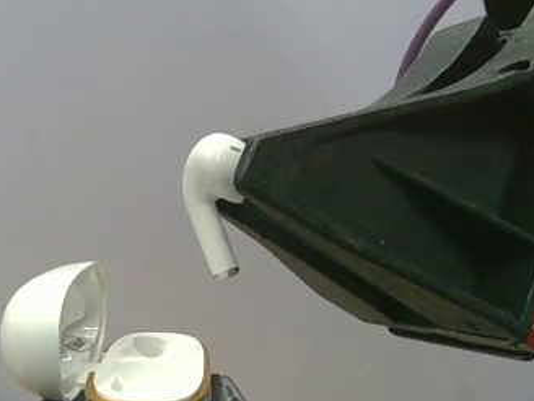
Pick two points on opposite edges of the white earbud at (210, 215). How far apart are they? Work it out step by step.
Actual span ≈ 2.9 cm
Endpoints: (209, 266), (214, 134)
Span in pixels = √((214 - 209)² + (266 - 134)²) = 132 px
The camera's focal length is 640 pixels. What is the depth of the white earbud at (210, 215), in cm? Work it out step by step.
Distance from the camera = focal length × actual span / span in pixels = 640 × 2.9 / 132 = 14.1 cm
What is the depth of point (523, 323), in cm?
15.1
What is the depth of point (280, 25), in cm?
62.3
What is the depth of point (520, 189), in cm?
16.1
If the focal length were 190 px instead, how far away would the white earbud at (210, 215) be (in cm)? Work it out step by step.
Distance from the camera = focal length × actual span / span in pixels = 190 × 2.9 / 132 = 4.2 cm
